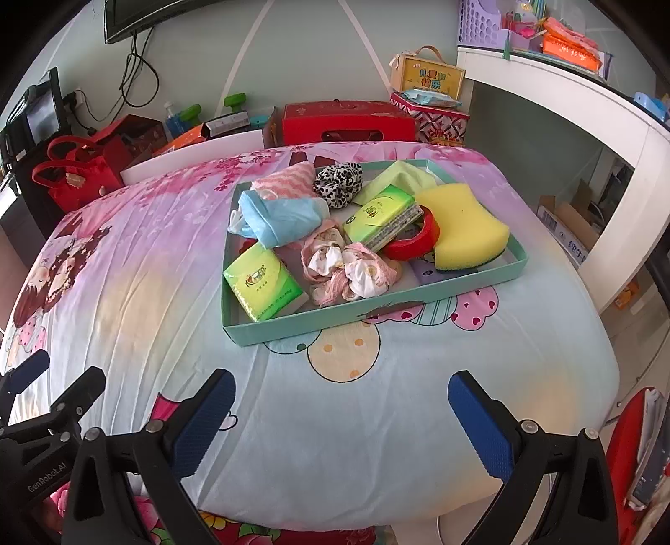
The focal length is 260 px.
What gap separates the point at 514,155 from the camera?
33.06 inches

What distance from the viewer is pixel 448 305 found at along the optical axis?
215 millimetres

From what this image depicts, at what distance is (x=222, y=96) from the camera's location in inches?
22.71

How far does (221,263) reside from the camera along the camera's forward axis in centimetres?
25.5

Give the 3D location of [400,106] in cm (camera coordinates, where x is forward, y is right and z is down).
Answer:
(59.3, 18.2, -55.6)

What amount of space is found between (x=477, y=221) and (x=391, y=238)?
0.272ft

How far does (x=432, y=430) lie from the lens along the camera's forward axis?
6.00 inches

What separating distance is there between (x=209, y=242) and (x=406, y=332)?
0.790 feet

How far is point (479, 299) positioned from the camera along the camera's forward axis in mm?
219

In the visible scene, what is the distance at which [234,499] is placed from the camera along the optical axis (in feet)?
0.401

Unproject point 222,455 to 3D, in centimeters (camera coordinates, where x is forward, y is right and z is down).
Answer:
(14.1, -8.2, 11.1)

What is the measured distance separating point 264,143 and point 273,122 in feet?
0.506

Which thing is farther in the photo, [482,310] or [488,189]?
[488,189]

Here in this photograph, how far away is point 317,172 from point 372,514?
37.6 cm

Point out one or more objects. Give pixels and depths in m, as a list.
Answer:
- red tape roll (412, 243): 0.196 m

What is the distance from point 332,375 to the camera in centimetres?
18.1

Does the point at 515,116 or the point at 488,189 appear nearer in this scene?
the point at 488,189
